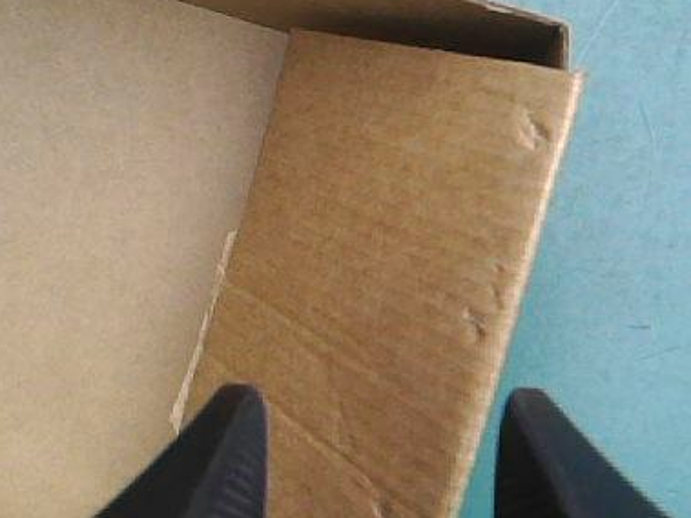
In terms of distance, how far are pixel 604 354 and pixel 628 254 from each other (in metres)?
0.032

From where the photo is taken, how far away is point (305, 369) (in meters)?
0.222

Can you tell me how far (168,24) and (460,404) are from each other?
0.164 meters

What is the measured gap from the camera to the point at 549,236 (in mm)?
281

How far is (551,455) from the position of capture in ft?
0.324

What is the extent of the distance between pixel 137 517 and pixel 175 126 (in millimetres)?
209

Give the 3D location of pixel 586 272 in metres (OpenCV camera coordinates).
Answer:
(0.075, 0.004, 0.281)

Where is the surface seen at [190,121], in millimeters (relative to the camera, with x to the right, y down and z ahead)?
(-48, -43, 281)

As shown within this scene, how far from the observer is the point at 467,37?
0.663 ft

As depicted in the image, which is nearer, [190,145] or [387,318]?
[387,318]

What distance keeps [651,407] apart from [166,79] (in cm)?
18.3

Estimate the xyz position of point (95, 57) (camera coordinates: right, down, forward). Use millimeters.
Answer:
(-78, -63, 283)

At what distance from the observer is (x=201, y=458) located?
97 millimetres

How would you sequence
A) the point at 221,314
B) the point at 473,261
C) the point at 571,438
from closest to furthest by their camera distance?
the point at 571,438 → the point at 473,261 → the point at 221,314

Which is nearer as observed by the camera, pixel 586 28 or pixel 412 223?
pixel 412 223

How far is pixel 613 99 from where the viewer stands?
10.91 inches

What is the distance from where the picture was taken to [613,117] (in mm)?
277

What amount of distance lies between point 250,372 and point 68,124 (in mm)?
103

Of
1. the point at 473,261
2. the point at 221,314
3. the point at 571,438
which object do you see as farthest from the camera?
the point at 221,314

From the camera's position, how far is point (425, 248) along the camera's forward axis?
19.3cm

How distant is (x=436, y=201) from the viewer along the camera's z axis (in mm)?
192

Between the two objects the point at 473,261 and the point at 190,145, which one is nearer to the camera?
the point at 473,261

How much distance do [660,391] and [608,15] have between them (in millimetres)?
118
